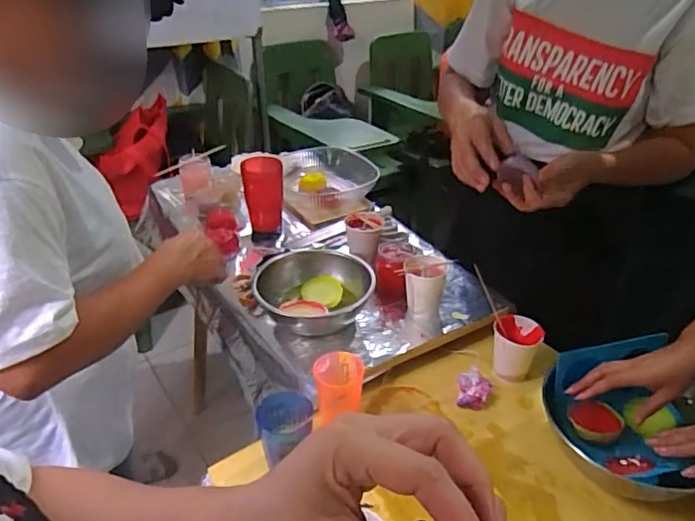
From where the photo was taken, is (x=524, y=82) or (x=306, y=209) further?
(x=306, y=209)

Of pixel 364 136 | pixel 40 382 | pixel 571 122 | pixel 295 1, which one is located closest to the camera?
pixel 40 382

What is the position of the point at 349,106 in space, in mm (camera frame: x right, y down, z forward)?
(14, -582, 2211)

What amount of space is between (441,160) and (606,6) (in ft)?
4.451

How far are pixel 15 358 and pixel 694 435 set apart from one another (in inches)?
29.68

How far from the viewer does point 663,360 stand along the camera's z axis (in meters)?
0.665

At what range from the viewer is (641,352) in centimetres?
70.4

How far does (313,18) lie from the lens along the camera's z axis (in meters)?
2.174

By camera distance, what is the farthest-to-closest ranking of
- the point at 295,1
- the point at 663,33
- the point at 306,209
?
the point at 295,1
the point at 306,209
the point at 663,33

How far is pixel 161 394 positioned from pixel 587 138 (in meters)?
1.393

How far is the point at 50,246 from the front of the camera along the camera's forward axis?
0.633 meters

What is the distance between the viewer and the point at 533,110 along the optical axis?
2.942 feet

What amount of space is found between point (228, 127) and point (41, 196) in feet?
4.769

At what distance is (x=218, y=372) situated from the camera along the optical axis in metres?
1.734

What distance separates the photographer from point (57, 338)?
60.5 centimetres

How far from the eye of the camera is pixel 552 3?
34.05 inches

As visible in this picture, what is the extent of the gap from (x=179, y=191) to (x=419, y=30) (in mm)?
1595

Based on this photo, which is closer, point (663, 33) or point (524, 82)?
point (663, 33)

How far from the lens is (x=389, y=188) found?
2.158m

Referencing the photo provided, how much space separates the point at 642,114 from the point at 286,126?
128.9 centimetres

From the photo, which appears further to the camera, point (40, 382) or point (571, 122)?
point (571, 122)

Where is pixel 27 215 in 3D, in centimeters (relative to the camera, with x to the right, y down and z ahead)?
(-32.9, -4.4, 60.7)

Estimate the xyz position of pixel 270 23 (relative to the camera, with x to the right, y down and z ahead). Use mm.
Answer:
(-271, -855, 2142)
